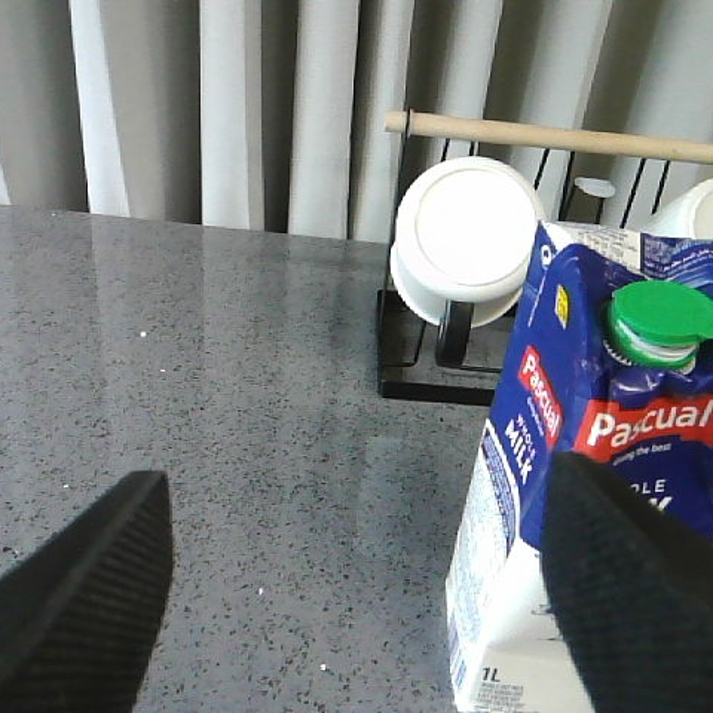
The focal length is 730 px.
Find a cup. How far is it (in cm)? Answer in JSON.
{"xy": [468, 214], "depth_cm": 41.7}
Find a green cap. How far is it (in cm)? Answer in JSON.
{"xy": [660, 320], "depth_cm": 22.4}
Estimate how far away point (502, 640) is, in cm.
28.4
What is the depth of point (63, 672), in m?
0.07
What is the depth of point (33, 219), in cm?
66.9
